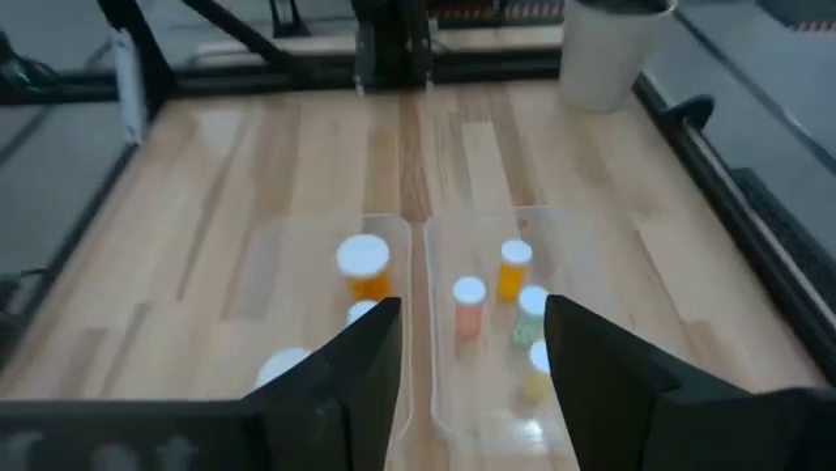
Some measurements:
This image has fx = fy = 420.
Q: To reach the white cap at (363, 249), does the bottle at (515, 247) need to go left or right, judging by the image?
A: left
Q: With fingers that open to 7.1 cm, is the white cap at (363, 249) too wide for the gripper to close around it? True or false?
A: false
